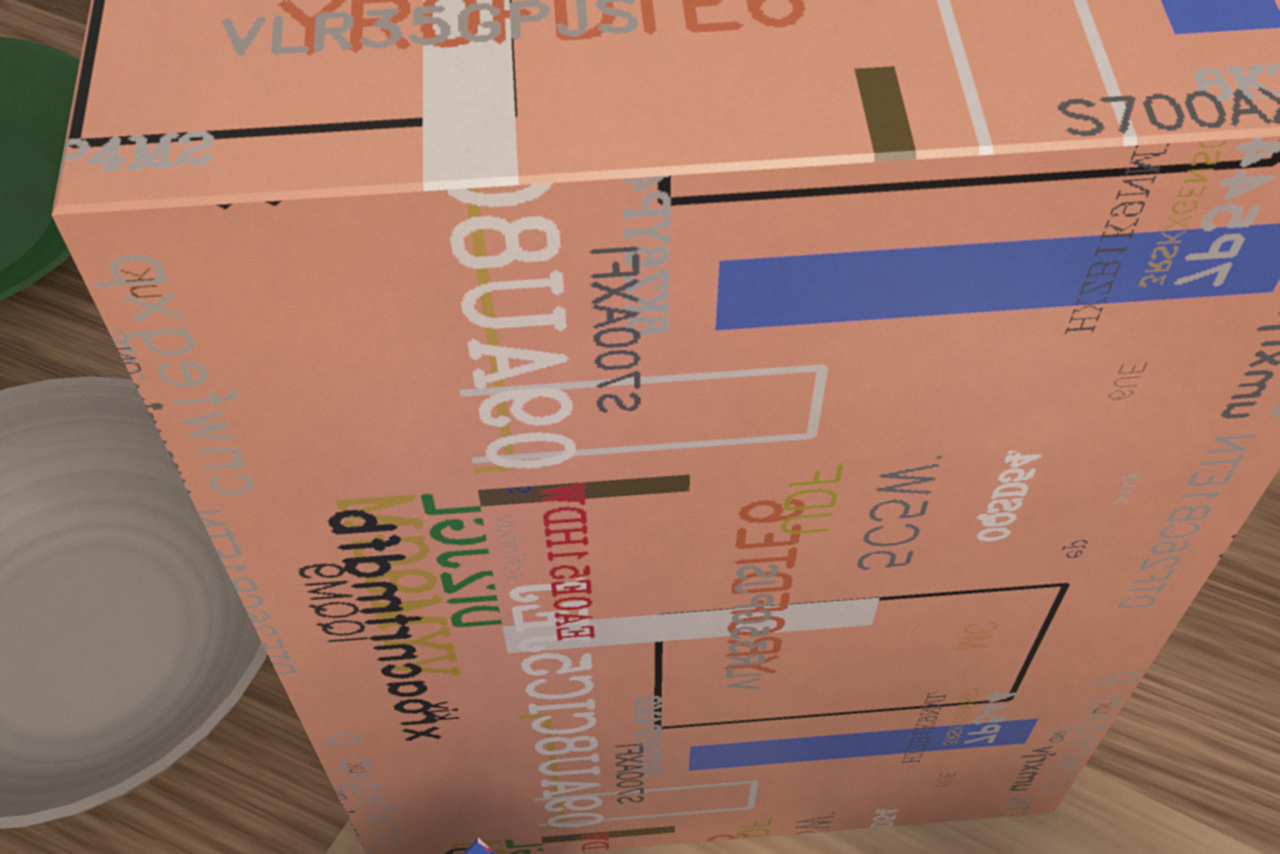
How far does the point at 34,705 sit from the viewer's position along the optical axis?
43.7 centimetres

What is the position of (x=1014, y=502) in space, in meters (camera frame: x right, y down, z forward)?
(0.068, 0.014, 0.271)

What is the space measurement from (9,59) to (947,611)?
1.438 feet

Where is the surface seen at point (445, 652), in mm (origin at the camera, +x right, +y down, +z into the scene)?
(-40, 46, 302)

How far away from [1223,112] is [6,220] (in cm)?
46.4

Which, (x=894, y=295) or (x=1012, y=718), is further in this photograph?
(x=1012, y=718)

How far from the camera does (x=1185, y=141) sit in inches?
7.69

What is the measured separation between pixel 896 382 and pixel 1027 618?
0.322 feet

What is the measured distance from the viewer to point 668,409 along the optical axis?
237mm

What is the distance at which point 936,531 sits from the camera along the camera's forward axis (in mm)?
277

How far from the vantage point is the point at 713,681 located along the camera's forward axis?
0.325m

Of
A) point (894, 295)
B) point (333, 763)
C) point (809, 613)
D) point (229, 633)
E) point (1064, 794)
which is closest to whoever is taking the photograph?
point (894, 295)

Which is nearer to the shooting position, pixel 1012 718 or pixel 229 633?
pixel 1012 718

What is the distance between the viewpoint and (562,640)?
30.2 centimetres

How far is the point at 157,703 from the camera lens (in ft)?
1.432

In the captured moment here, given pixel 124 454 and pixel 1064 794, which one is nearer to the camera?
pixel 1064 794

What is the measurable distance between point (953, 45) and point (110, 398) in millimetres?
329

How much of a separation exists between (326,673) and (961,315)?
155 mm

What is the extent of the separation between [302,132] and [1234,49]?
0.127 metres

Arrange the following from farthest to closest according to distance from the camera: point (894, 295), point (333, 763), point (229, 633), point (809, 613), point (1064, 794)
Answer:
point (229, 633) → point (1064, 794) → point (333, 763) → point (809, 613) → point (894, 295)

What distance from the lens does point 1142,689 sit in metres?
0.442

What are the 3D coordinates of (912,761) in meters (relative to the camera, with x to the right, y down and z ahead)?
(0.069, 0.084, 0.376)

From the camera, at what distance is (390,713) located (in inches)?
12.80
